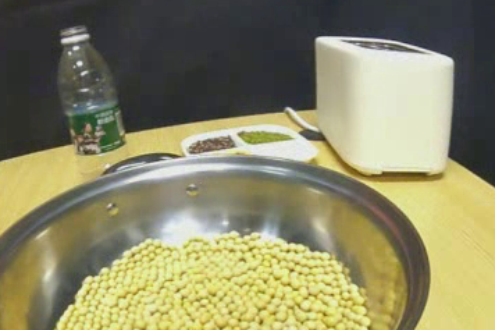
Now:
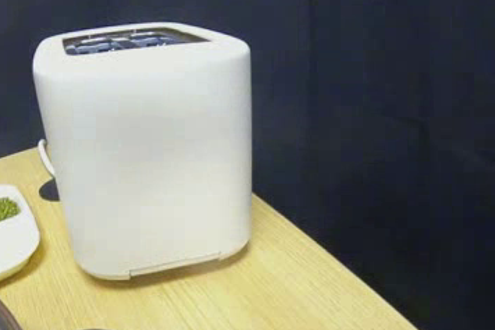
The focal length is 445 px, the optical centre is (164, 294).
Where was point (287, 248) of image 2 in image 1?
[468, 180]
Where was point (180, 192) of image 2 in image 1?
[412, 129]
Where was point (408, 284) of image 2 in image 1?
out of view
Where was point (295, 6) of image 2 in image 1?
[465, 37]
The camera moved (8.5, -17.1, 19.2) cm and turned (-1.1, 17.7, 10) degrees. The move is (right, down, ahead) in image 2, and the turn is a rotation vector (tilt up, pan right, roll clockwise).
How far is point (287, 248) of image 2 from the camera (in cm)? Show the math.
Same point in image 1: (468, 180)
Lens distortion: too large to triangulate
Depth by eye ≈ 31.8 cm
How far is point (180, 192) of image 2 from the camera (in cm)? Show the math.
Same point in image 1: (412, 129)
Lens distortion: too large to triangulate
Depth by eye ≈ 25.1 cm
